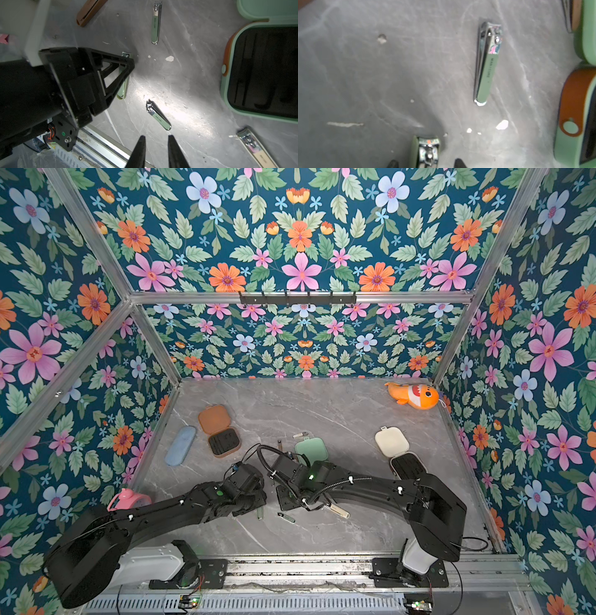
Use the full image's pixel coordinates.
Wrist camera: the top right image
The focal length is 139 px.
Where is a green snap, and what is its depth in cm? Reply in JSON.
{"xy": [571, 128], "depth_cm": 14.0}
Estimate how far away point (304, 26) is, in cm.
6.9
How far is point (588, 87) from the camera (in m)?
0.130
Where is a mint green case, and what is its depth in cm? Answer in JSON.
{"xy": [565, 151], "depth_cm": 14.7}
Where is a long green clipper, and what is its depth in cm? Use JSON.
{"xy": [486, 63], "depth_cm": 10.4}
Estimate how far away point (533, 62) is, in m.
0.124
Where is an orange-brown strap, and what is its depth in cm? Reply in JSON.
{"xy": [574, 99], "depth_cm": 13.7}
